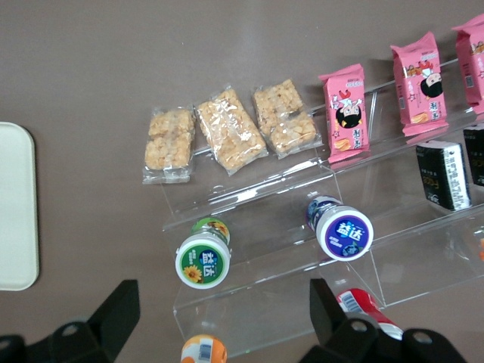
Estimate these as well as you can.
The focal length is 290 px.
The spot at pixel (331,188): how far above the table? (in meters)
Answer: 0.075 meters
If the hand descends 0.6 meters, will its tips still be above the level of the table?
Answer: nope
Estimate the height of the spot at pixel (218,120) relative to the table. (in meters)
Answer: 0.030 meters
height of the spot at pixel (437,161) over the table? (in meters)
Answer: 0.134 meters
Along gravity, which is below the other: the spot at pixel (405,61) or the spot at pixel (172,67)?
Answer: the spot at pixel (172,67)
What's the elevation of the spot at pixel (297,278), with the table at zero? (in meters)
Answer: 0.000 meters
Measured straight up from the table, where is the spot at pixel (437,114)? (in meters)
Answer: 0.066 meters
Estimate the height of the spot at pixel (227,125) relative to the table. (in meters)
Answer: 0.035 meters
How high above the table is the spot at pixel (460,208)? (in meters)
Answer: 0.142 meters
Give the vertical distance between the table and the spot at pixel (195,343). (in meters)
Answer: 0.162 meters
